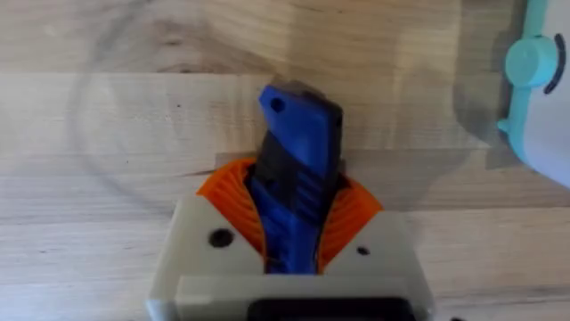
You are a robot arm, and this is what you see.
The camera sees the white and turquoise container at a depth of 6.5 inches.
